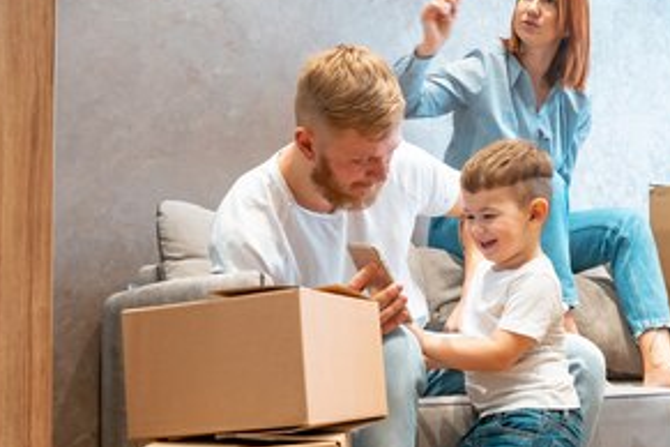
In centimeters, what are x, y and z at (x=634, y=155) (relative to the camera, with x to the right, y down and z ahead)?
(96, -22, 308)

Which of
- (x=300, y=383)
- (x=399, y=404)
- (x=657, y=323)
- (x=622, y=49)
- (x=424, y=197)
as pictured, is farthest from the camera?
(x=622, y=49)

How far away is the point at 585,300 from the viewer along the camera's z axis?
2297mm

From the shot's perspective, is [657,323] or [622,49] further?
[622,49]

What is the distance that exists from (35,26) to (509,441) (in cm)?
88

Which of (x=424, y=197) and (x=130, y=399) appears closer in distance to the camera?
(x=130, y=399)

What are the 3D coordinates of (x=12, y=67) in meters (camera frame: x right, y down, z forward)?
(-0.35, -0.17, 1.16)

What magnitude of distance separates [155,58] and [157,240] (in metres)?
0.47

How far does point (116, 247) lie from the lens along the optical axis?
2.32 m

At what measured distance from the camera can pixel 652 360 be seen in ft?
6.96

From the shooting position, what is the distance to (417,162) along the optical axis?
174 centimetres

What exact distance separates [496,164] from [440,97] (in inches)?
30.0

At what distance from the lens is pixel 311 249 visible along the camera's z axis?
4.98ft

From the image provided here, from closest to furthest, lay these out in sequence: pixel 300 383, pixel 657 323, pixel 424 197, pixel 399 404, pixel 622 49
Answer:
1. pixel 300 383
2. pixel 399 404
3. pixel 424 197
4. pixel 657 323
5. pixel 622 49

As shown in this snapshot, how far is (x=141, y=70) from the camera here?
2368 millimetres

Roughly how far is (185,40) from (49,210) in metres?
1.32

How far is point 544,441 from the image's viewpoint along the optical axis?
149cm

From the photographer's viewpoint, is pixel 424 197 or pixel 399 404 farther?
pixel 424 197

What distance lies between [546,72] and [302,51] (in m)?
0.62

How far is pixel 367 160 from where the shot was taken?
141 centimetres

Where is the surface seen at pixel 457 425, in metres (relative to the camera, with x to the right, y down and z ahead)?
(0.20, 0.34, 1.61)

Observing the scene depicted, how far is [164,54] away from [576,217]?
1043 mm

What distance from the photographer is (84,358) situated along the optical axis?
7.43 ft
